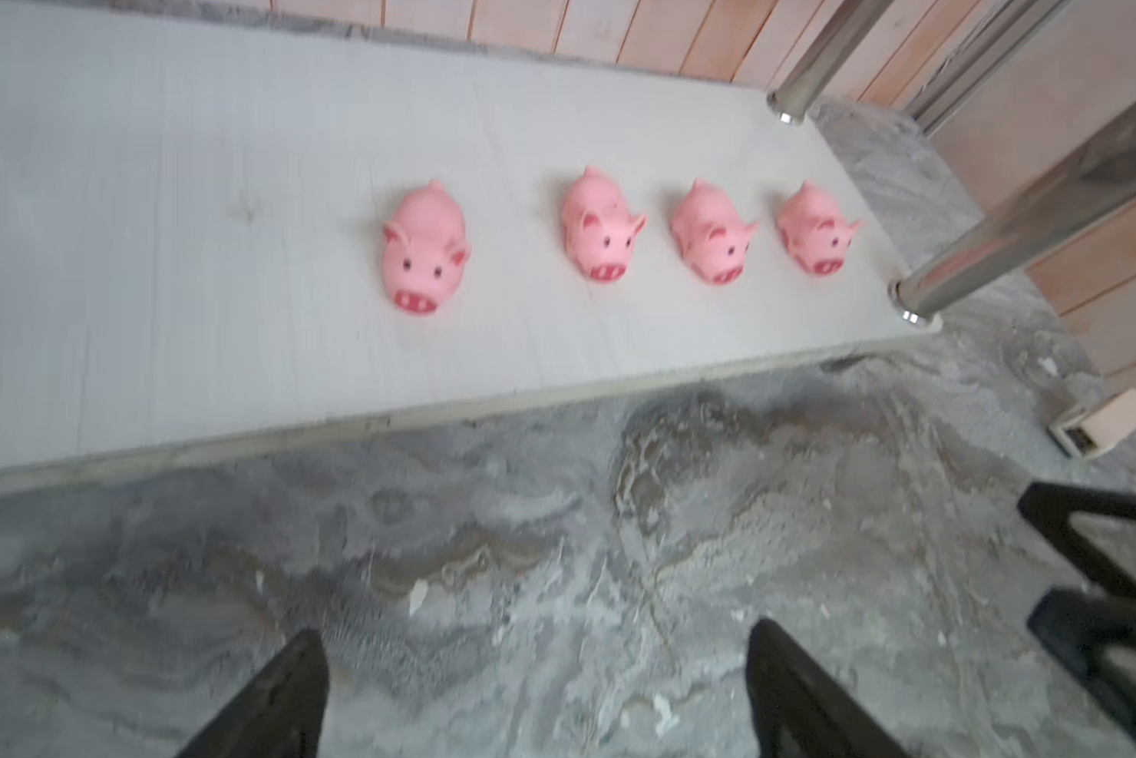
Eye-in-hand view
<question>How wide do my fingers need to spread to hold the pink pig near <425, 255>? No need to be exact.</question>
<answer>3 centimetres.</answer>
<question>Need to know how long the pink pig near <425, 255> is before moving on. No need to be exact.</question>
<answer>5 centimetres.</answer>
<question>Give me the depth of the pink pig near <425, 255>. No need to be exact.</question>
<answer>19 centimetres.</answer>
